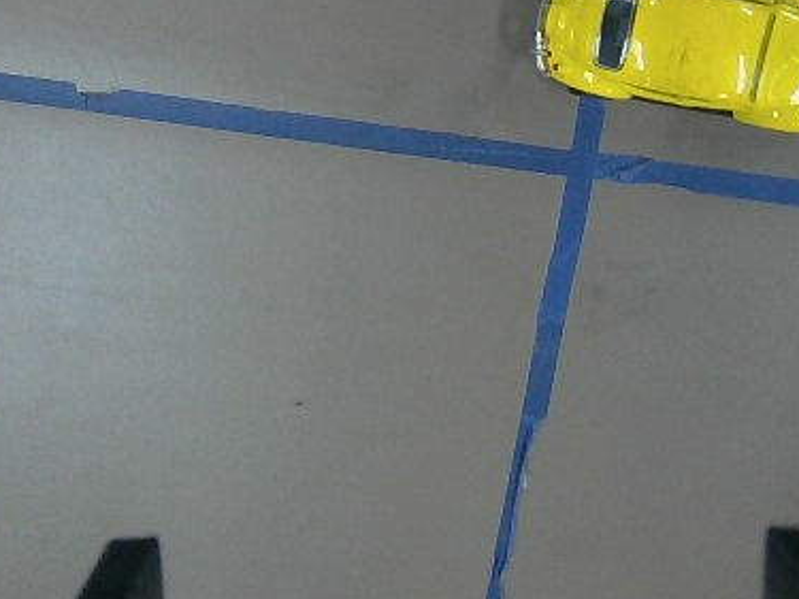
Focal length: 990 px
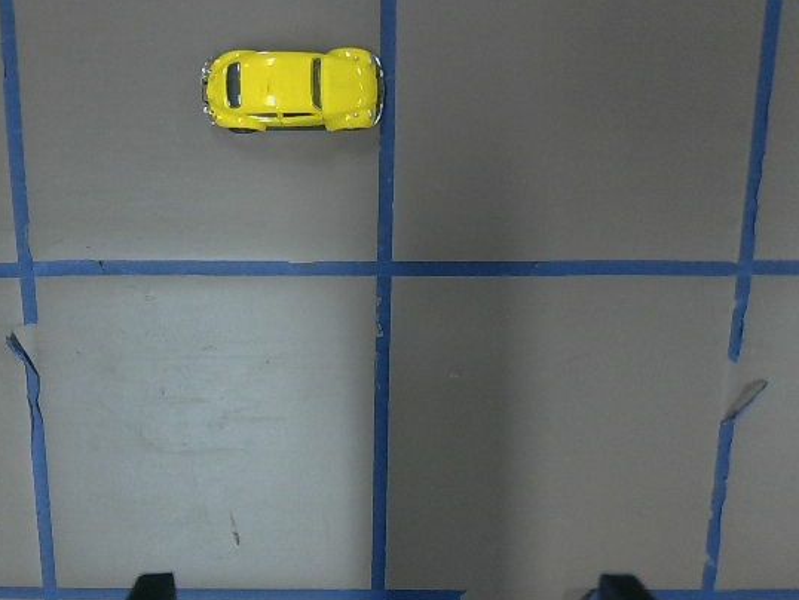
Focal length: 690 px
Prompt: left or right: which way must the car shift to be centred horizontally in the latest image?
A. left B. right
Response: B

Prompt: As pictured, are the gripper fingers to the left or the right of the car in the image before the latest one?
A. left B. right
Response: A

